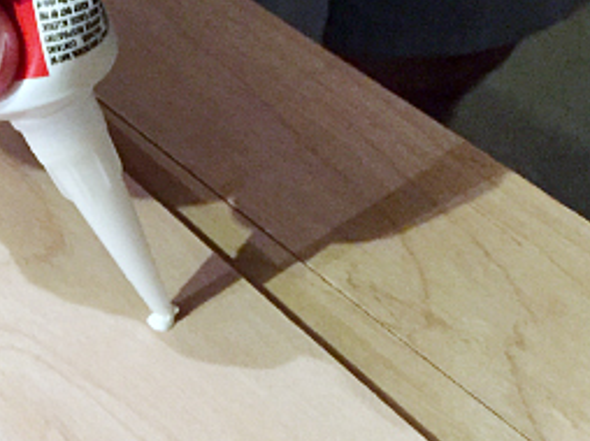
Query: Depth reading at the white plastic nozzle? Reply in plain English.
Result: It's about 0.314 metres away.
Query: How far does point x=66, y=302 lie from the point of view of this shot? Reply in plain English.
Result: I'd estimate 0.336 metres.
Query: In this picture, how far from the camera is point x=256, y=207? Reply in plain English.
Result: Its depth is about 0.351 metres.
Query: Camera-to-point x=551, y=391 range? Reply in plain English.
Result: It's about 0.318 metres away.
